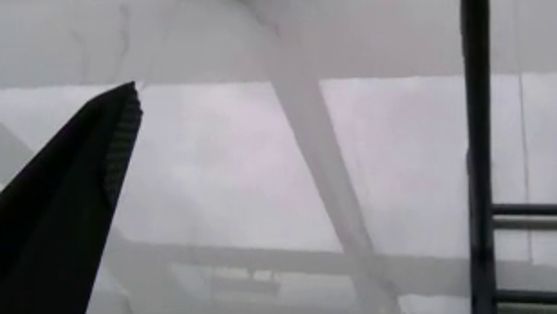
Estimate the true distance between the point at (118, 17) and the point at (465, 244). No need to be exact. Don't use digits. One hundred centimetres.
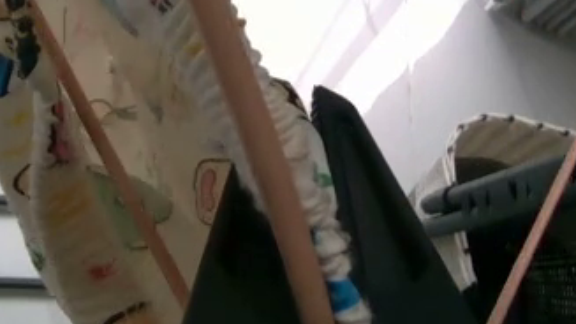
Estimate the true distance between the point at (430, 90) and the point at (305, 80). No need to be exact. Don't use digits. Twenty-seven centimetres.
